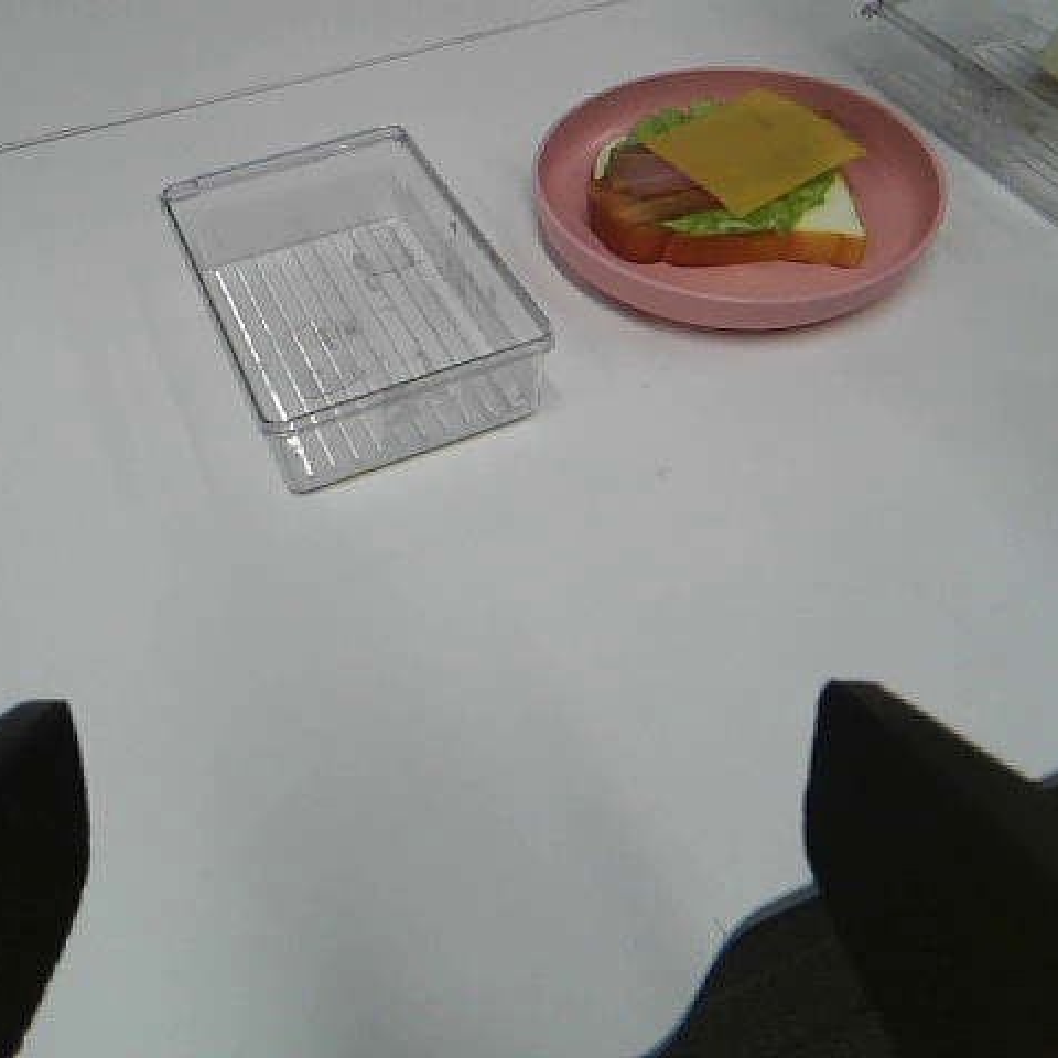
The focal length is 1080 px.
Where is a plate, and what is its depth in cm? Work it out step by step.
Position in the image: (895, 181)
Edge pixels: (538, 199), (944, 199)
Span in the image = 944 − 538 = 406 px
Actual span ≈ 20.3 cm
Depth = focal length × actual span / span in the image = 1080 × 20.3 / 406 = 54.0 cm
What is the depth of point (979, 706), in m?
0.40
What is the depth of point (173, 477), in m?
0.49
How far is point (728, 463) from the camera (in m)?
0.48
